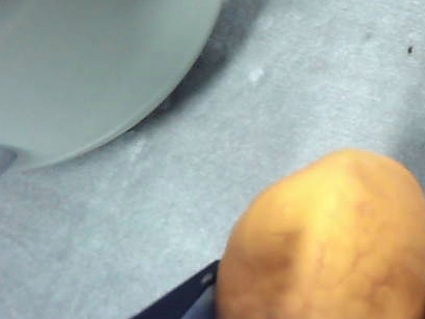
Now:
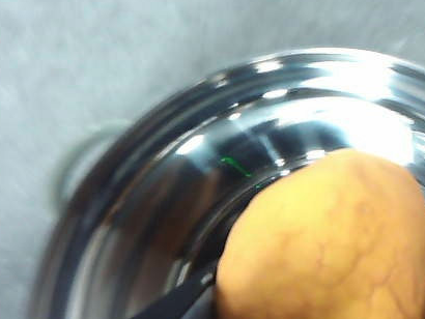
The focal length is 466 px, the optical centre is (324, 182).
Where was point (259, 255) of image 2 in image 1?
moved
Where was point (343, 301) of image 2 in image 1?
moved
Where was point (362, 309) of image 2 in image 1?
moved
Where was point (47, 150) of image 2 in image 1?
out of view
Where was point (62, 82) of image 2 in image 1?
out of view
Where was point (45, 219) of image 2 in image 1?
out of view
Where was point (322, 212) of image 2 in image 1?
moved
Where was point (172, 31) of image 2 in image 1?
out of view
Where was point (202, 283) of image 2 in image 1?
on the gripper
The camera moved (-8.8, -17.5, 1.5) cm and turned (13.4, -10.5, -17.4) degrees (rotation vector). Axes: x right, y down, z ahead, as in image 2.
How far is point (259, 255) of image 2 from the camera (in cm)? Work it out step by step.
In image 1: it moved, so can't triangulate
Estimated depth ≈ 10.3 cm
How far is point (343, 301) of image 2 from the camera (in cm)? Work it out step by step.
In image 1: it moved, so can't triangulate
Estimated depth ≈ 9.7 cm
